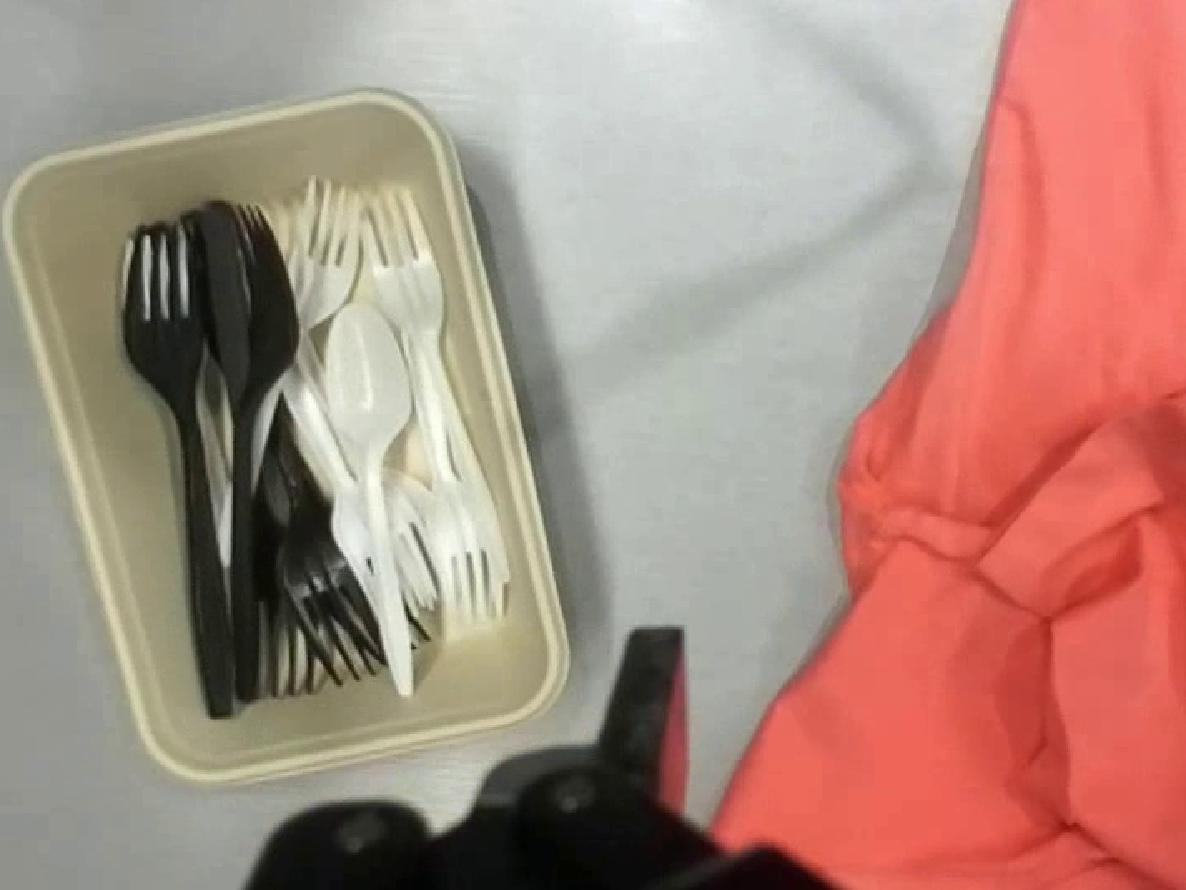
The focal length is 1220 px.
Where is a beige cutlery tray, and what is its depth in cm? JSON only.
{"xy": [358, 138], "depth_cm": 42.0}
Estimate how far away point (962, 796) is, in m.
0.48
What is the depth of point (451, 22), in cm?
44.2
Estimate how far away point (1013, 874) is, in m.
0.48
